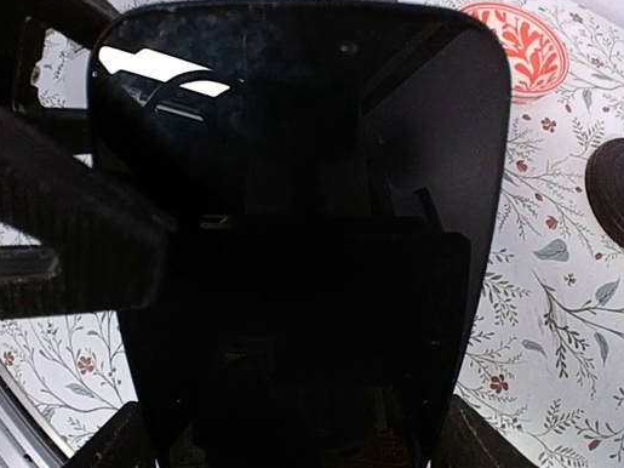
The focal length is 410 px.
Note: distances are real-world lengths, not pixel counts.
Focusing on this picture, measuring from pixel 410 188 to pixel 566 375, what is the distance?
0.957 feet

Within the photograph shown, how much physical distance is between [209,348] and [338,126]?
4.5 cm

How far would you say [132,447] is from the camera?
0.08m

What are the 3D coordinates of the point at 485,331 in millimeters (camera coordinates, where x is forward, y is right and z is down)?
(282, 128, 73)

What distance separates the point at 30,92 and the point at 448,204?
118mm

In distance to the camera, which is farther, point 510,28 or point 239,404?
point 510,28

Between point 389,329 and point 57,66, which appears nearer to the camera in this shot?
point 389,329

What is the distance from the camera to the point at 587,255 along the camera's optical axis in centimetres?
29.3

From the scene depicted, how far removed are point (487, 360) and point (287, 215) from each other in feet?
0.87

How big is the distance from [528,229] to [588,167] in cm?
9.4

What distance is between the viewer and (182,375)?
0.242 ft

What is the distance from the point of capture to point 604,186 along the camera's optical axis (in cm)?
30.1

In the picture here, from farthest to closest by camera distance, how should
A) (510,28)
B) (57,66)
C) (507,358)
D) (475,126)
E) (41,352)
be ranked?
(57,66) → (510,28) → (41,352) → (507,358) → (475,126)

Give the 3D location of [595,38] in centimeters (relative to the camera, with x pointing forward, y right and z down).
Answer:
(37.3, 34.2, -22.5)

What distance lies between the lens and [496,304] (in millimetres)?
288

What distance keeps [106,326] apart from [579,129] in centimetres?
46.3

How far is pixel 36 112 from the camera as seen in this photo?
0.10m

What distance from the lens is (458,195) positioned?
0.07 m

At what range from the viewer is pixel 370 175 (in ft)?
0.21

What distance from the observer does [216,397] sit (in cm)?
7.6

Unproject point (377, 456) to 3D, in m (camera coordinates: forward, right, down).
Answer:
(0.084, 0.015, 0.050)

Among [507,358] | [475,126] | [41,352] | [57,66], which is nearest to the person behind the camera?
[475,126]

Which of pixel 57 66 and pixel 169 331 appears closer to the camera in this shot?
pixel 169 331
